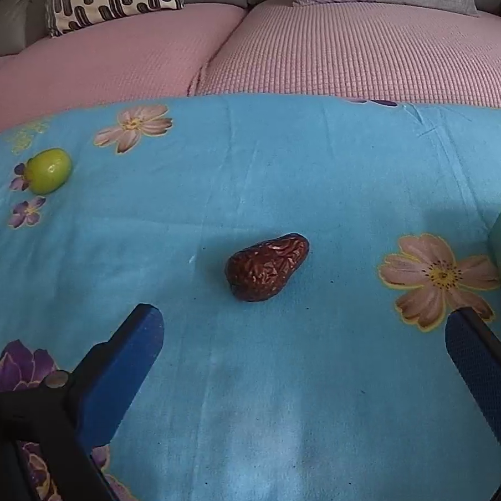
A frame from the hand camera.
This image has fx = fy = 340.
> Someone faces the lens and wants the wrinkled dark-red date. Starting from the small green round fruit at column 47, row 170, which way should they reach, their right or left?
Left.
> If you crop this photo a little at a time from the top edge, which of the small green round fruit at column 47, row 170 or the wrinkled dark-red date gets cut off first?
The small green round fruit.
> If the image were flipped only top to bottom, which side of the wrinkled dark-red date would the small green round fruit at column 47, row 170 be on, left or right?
Left.
